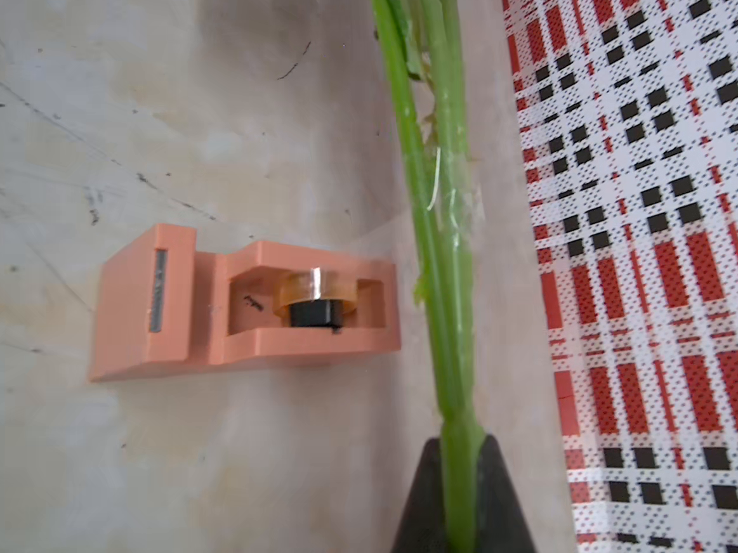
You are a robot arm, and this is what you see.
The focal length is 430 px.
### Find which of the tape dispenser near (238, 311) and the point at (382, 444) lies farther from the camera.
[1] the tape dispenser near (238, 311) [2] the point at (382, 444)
[2] the point at (382, 444)

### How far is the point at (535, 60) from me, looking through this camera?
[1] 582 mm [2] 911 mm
[1] 582 mm

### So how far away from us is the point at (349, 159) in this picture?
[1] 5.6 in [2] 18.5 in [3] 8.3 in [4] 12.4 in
[4] 12.4 in

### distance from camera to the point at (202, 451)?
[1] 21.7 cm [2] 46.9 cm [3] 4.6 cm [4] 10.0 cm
[1] 21.7 cm

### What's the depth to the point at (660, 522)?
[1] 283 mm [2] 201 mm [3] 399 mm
[3] 399 mm

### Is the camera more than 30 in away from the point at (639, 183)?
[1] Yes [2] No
[2] No

